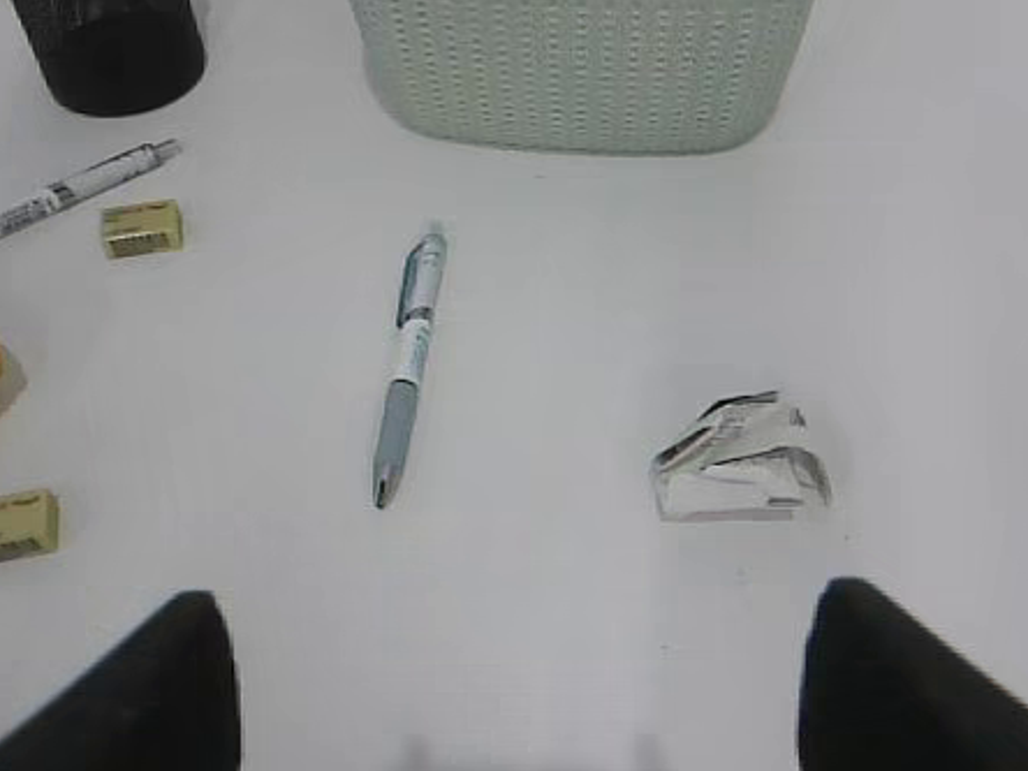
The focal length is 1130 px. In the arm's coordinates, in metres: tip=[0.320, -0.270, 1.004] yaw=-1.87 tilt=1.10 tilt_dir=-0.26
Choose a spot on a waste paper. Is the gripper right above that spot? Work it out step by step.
Waste paper: pixel (744, 464)
Going straight down, the gripper lands: below the picture
Offset right in the picture ≈ 0.069 m
Offset up in the picture ≈ 0.184 m
Picture right, in the arm's axes = (cos(yaw), sin(yaw)) = (cos(-1.87), sin(-1.87)) = (-0.295, -0.956)
Picture up, in the arm's axes = (-sin(yaw), cos(yaw)) = (0.956, -0.295)
Move = offset right × picture right + offset up × picture up = 0.069 × (-0.295, -0.956) + 0.184 × (0.956, -0.295) = (0.156, -0.120) m
Target = tip + move = (0.320, -0.270) + (0.156, -0.120) = (0.476, -0.390) m
Length of the move = √(0.156² + (-0.120)²) = 0.197 m
Lined up (within 0.02 m)? 0.197 ≥ 0.02, so no
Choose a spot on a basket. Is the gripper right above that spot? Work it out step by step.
Basket: pixel (579, 47)
Going straight down, the gripper lands: below the picture
Offset right in the picture ≈ 0.019 m
Offset up in the picture ≈ 0.360 m
Picture right, in the arm's axes = (cos(yaw), sin(yaw)) = (cos(-1.87), sin(-1.87)) = (-0.295, -0.956)
Picture up, in the arm's axes = (-sin(yaw), cos(yaw)) = (0.956, -0.295)
Move = offset right × picture right + offset up × picture up = 0.019 × (-0.295, -0.956) + 0.360 × (0.956, -0.295) = (0.339, -0.124) m
Target = tip + move = (0.320, -0.270) + (0.339, -0.124) = (0.659, -0.394) m
Length of the move = √(0.339² + (-0.124)²) = 0.361 m
Lined up (within 0.02 m)? 0.361 ≥ 0.02, so no
